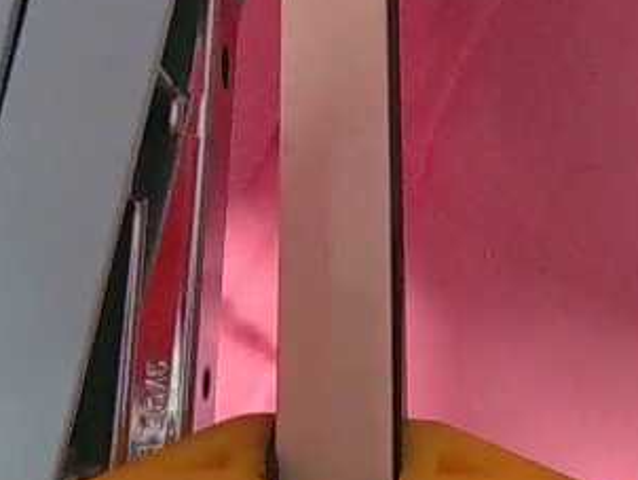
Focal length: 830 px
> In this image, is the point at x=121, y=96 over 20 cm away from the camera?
No
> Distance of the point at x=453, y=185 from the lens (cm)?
17.9 cm
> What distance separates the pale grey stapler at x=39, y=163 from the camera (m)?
0.092 m
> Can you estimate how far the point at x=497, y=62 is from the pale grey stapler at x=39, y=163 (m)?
0.112 m
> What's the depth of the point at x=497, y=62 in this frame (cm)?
17.5 cm
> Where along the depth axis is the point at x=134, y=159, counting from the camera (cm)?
9.1 cm
